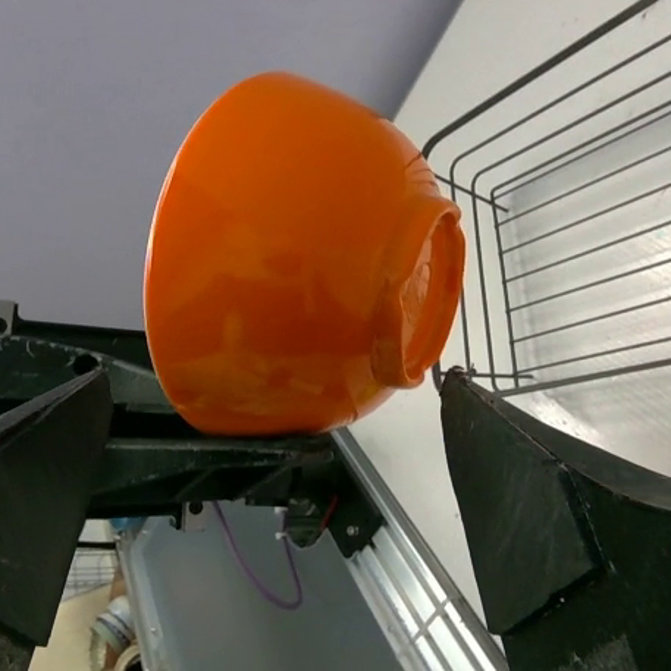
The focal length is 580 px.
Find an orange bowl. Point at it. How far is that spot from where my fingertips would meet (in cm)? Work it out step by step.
Where the fingertips would meet: at (273, 387), depth: about 14.9 cm
Orange bowl: at (306, 259), depth: about 14.0 cm
Forward = object depth - fingertip depth = 14.0 - 14.9 = -0.9 cm
Right of the fingertips: about 0.8 cm
Down from the fingertips: about -3.2 cm
Total distance = sqrt(forward^2 + right^2 + down^2) = sqrt((-0.9)^2 + 0.8^2 + (-3.2)^2) = 3.4 cm
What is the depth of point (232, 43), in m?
0.674
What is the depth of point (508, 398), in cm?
54.2
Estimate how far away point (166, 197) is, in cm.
14.1
